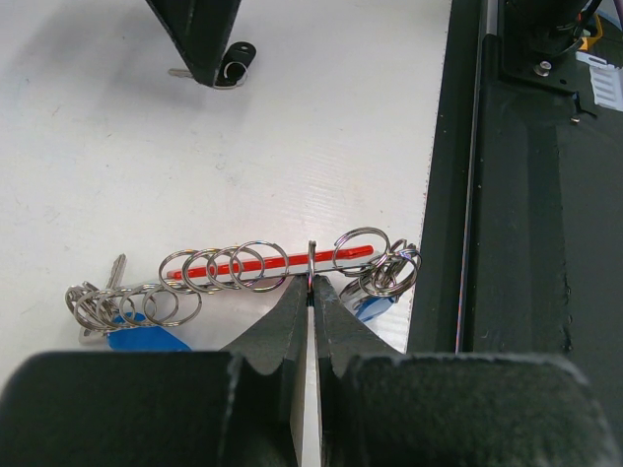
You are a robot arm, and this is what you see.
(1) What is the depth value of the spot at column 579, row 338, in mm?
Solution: It's roughly 235 millimetres from the lens.
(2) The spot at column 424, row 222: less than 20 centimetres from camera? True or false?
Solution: false
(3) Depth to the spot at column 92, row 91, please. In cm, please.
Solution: The depth is 28.0 centimetres.
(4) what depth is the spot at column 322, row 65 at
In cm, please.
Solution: About 32.0 centimetres from the camera.
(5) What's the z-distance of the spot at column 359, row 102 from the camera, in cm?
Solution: 30.5 centimetres, roughly.
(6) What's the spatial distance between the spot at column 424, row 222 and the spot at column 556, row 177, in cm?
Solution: Close to 11.8 centimetres.
